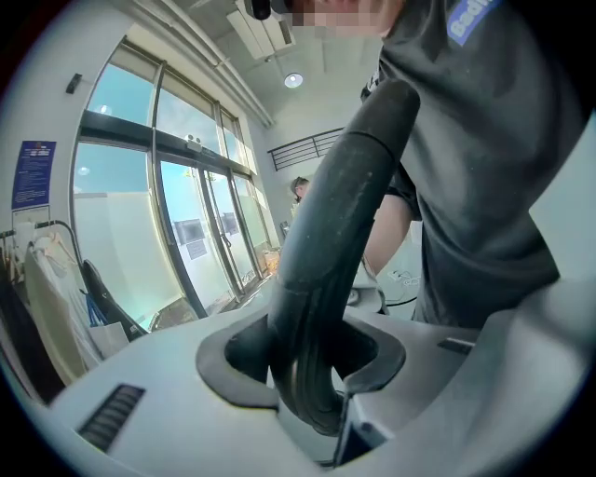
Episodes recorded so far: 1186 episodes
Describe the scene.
A fisheye view shows a thick black grip-like object rising from a pale surface, with a person in a dark shirt standing close behind it. On the left are tall glass doors and windows with blue sky outside, next to clothes hanging on a rack. The room has a high white ceiling with pipes and lights, and another person is partly visible in the background.
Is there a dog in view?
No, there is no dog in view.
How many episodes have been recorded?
1186 episodes have been recorded so far.
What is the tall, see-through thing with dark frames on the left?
Glass doors and windows
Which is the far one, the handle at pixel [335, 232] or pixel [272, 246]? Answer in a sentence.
My answer is pixel [272, 246].
